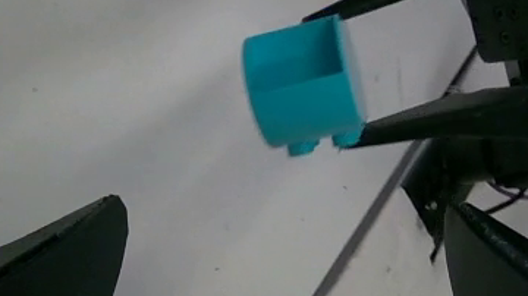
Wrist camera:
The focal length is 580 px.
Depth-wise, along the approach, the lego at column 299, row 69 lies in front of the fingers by 0.051 metres.
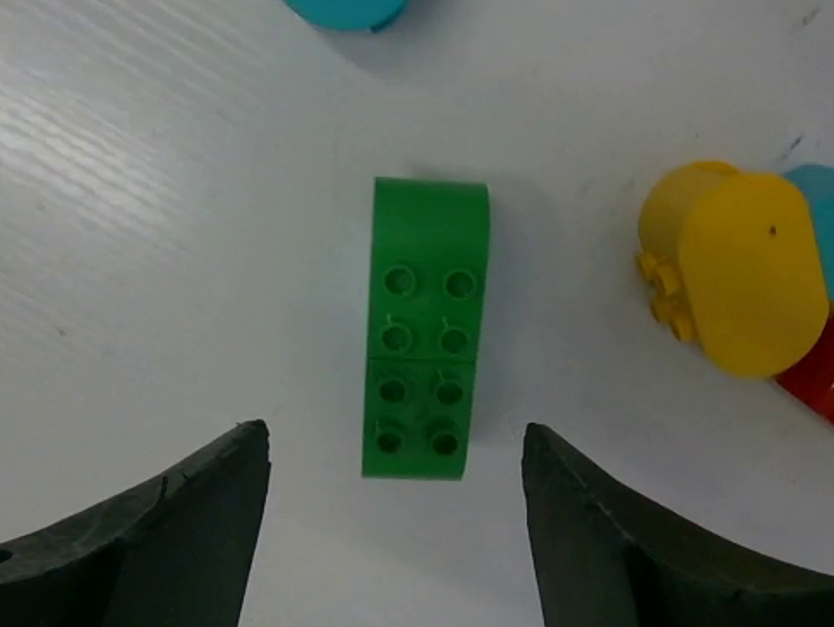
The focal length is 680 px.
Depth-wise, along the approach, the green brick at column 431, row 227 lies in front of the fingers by 0.062 metres.
